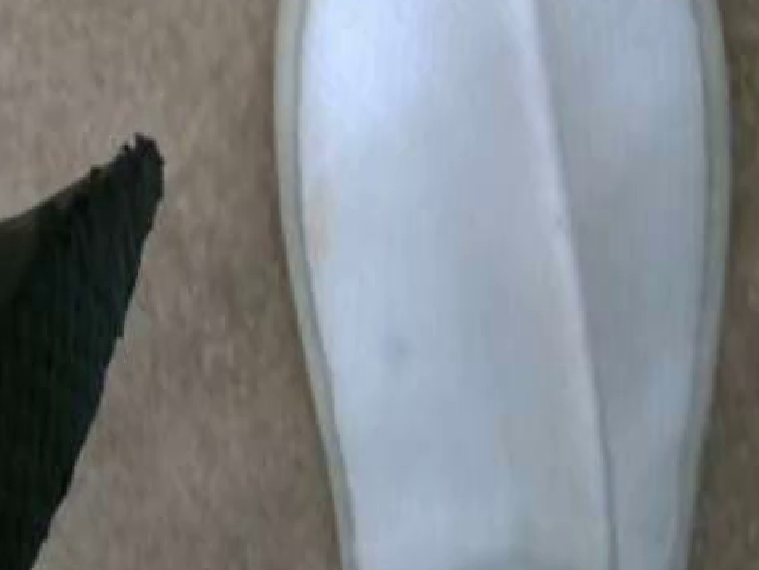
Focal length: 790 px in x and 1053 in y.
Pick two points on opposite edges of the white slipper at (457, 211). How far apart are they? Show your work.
Real size ≈ 11.3 cm
Opposite edges: (281, 211), (729, 211)
Size in pixels = 729 - 281 = 448 px
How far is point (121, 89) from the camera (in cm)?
21.0
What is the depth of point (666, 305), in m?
0.191
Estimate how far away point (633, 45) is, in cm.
17.7
